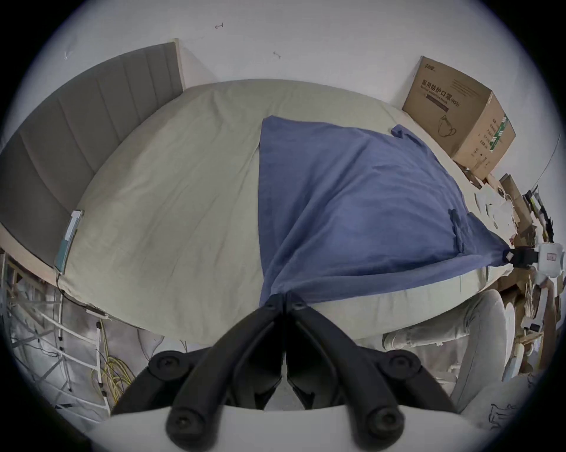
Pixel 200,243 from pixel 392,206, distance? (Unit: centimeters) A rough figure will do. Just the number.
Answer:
32
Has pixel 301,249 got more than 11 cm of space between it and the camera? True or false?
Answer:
true
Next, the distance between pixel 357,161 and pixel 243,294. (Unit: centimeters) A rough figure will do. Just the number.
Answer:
34
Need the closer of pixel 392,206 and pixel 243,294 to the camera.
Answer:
pixel 243,294
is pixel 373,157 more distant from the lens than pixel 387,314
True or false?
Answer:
true
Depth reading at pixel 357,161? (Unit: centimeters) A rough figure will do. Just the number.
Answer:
33
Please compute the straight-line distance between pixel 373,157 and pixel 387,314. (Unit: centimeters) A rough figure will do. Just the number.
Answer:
34
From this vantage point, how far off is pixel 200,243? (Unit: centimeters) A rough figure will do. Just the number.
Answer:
21
